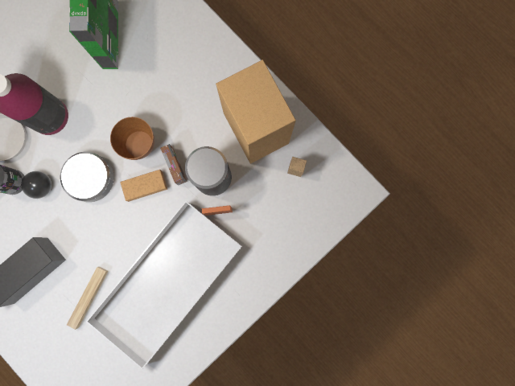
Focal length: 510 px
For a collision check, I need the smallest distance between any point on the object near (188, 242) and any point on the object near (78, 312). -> approx. 1.5 centimetres
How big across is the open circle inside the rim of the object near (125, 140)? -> approx. 7.0 centimetres
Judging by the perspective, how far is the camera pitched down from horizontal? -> approx. 84 degrees
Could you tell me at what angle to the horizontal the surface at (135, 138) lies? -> approx. 0 degrees
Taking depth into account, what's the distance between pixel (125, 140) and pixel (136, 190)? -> approx. 9.6 centimetres
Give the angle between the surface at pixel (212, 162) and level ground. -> approx. 0 degrees
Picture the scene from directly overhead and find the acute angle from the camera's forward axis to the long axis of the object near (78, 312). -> approx. 27 degrees
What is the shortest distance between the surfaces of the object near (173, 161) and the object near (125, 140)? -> approx. 1.2 centimetres
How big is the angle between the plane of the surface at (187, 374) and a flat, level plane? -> approx. 0 degrees
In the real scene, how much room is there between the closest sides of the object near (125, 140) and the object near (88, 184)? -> approx. 2.9 centimetres
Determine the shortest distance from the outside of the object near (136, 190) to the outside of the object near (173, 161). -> approx. 1.6 centimetres
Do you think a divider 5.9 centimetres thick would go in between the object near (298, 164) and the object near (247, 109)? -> no
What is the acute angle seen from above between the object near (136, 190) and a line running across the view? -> approx. 18 degrees
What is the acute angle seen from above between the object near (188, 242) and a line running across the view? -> approx. 51 degrees
